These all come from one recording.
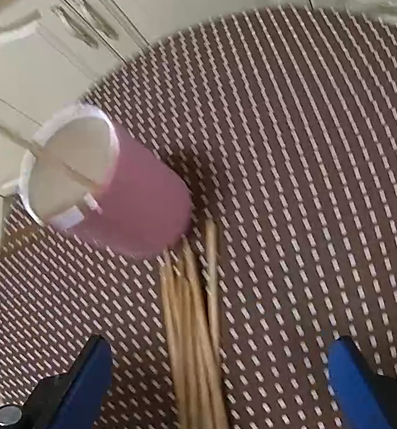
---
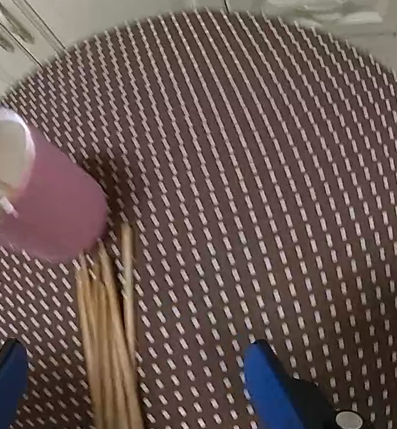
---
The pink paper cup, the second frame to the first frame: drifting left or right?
right
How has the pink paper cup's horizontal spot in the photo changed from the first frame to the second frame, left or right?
left
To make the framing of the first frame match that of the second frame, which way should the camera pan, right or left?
right
